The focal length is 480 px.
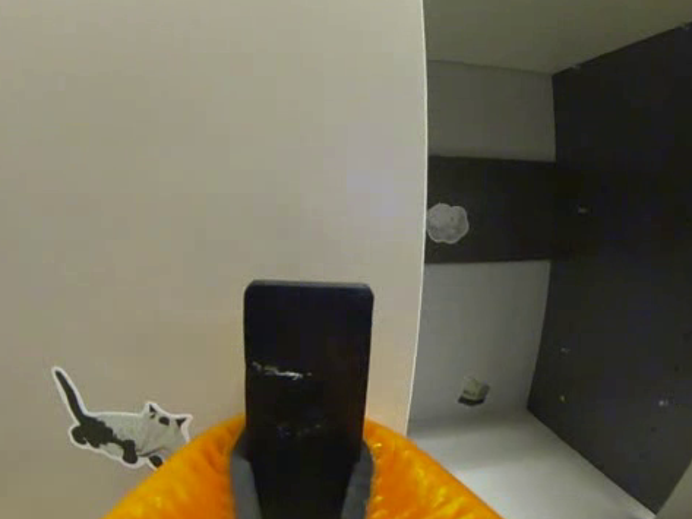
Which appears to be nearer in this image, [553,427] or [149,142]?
[149,142]

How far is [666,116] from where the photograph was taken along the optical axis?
28.3 centimetres

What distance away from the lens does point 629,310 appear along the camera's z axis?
352mm

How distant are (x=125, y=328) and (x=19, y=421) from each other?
2.82 inches

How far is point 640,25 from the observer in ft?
0.862

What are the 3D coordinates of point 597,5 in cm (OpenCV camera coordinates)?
(17.8, -18.9, 24.5)

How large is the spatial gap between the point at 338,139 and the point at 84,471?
6.71 inches

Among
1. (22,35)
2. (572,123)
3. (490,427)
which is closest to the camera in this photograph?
(22,35)

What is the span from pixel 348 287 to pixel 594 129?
1.296 ft

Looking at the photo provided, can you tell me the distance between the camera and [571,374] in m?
0.447

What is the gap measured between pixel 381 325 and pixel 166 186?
0.270ft

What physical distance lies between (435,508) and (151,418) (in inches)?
4.13

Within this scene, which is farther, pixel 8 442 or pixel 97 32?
pixel 8 442

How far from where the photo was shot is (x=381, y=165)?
0.140 metres

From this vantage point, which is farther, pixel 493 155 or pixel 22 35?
pixel 493 155

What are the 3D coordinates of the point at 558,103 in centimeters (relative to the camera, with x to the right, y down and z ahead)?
(23.2, -18.3, 44.7)

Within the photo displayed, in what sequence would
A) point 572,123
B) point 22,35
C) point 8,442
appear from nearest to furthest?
point 22,35
point 8,442
point 572,123

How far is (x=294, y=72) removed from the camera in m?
0.132

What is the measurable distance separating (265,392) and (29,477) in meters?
0.138

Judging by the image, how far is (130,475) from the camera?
15.1 centimetres

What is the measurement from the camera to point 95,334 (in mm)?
139

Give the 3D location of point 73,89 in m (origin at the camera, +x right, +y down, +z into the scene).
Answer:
(-0.085, -0.059, 0.123)

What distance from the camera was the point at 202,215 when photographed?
136mm
